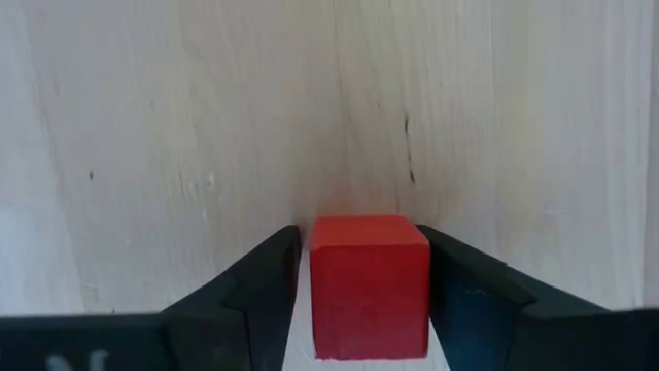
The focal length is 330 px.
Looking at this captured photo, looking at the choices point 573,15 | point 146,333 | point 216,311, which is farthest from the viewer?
point 573,15

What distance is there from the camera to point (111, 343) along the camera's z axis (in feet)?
0.12

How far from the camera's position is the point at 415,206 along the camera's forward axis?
0.336 feet

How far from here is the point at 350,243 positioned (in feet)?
0.26

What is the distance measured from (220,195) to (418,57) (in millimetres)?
72

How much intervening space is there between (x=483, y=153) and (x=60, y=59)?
131 millimetres

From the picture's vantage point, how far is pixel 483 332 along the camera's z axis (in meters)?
0.07

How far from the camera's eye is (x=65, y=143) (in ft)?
0.34

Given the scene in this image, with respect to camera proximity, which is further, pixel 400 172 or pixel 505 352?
pixel 400 172

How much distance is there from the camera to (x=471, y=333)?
74mm

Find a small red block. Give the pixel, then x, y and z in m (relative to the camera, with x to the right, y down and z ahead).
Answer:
(369, 283), at (0.009, 0.024, 0.078)

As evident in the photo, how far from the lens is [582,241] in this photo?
0.335 feet

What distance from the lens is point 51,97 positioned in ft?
0.33

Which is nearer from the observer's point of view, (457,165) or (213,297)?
(213,297)

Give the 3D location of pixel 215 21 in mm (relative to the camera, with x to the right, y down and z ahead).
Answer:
(-33, -47, 96)

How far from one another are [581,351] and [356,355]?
0.05 meters

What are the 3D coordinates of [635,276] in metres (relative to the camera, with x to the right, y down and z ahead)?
(0.096, 0.029, 0.103)

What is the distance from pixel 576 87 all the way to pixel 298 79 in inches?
3.18
